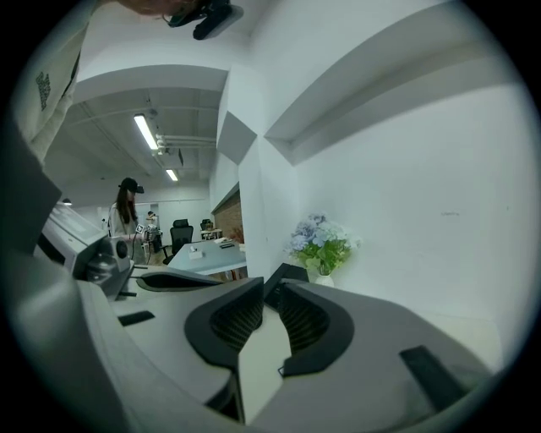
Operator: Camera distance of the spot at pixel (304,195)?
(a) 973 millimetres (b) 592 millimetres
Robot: (b)
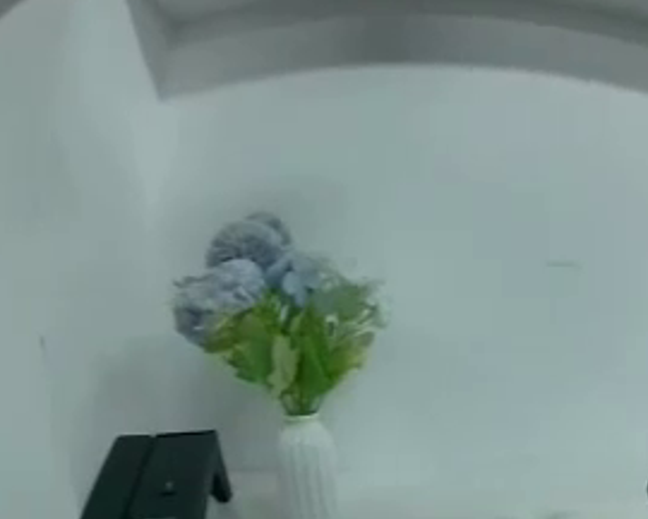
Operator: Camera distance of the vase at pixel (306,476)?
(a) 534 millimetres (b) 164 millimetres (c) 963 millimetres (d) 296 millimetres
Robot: (d)
